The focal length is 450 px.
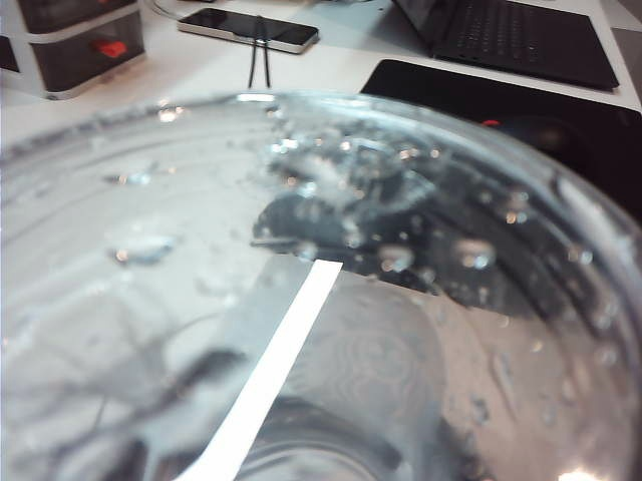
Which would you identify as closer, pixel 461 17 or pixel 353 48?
pixel 353 48

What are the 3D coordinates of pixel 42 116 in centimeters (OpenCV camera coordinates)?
(-24.2, -10.5, 38.6)

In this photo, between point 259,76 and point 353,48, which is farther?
point 353,48

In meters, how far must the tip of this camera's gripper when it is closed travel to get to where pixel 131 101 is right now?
0.40

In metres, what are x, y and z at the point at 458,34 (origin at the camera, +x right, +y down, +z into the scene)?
(0.171, -0.274, 0.605)

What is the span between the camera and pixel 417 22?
566mm

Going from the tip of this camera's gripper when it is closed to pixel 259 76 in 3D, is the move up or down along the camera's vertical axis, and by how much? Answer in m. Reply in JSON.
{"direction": "up", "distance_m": 0.213}

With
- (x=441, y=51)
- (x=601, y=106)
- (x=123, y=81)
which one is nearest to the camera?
(x=123, y=81)

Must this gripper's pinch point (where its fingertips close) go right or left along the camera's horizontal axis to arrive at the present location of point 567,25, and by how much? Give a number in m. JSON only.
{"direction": "right", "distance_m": 0.372}

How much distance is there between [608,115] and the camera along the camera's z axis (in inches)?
18.63

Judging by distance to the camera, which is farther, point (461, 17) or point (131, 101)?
point (461, 17)

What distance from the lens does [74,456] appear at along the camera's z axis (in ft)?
0.61

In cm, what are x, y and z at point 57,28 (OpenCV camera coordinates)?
(-22.9, -18.0, 38.4)

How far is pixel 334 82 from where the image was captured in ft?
1.60

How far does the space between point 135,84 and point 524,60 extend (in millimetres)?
444

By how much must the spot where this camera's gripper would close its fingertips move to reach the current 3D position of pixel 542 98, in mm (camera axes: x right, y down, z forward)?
(237, -192, 397)

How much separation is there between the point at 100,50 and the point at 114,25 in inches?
1.18

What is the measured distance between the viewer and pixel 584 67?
1.855 feet

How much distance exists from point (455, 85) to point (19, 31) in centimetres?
41.0

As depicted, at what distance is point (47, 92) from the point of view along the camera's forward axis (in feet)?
1.33

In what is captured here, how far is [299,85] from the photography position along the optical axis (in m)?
0.48

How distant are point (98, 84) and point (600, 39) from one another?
0.69 metres

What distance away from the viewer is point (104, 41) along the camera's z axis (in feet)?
1.42

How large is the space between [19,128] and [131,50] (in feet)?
0.50

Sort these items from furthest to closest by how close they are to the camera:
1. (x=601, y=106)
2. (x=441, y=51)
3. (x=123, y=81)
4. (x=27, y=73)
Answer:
1. (x=441, y=51)
2. (x=601, y=106)
3. (x=123, y=81)
4. (x=27, y=73)

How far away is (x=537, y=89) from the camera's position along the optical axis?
1.675 feet

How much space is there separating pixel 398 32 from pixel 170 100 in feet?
1.18
